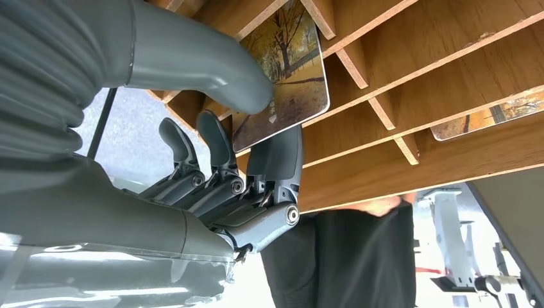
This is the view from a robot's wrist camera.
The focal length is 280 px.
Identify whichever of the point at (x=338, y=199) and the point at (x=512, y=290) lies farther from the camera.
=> The point at (x=512, y=290)
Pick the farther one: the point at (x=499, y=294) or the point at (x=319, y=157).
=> The point at (x=499, y=294)
